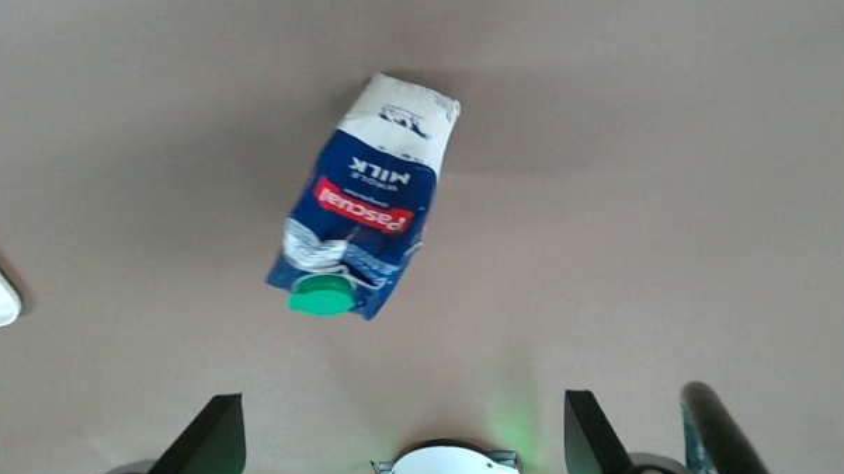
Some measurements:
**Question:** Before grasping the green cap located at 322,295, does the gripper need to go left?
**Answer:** yep

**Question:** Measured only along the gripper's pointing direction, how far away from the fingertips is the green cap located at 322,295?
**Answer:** 13.3 cm

